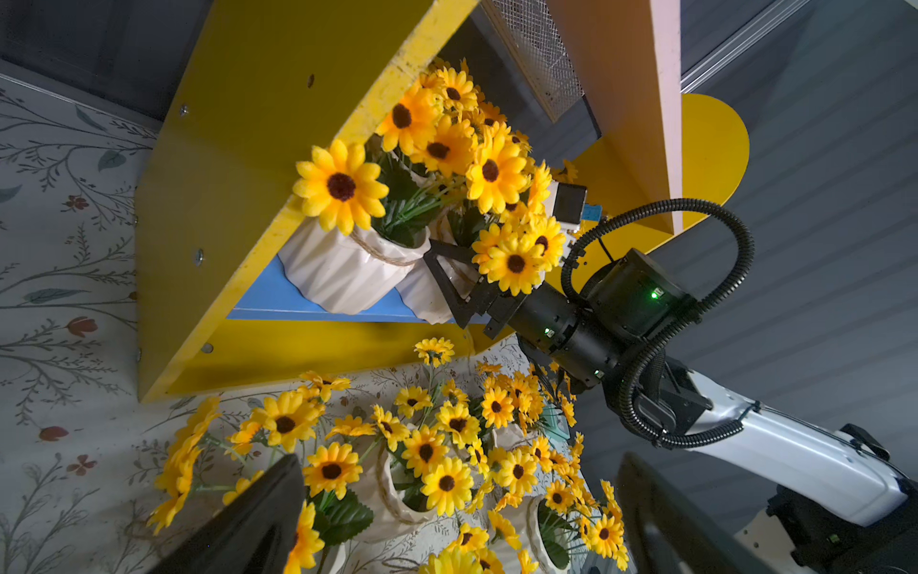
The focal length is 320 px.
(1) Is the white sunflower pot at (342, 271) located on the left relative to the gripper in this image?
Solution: Yes
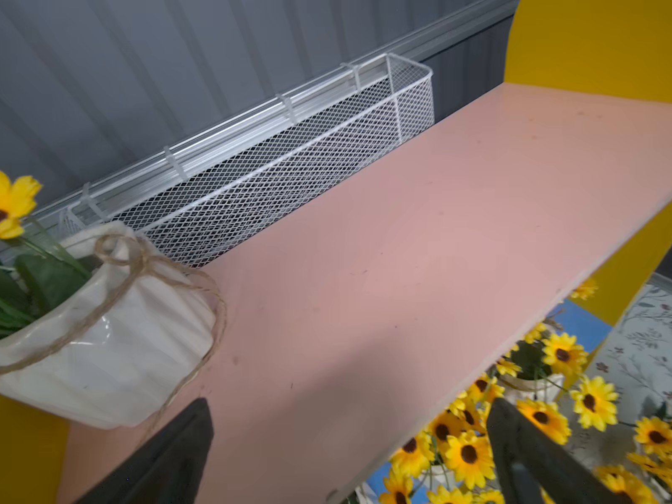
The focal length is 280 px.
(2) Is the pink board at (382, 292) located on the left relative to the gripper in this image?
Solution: No
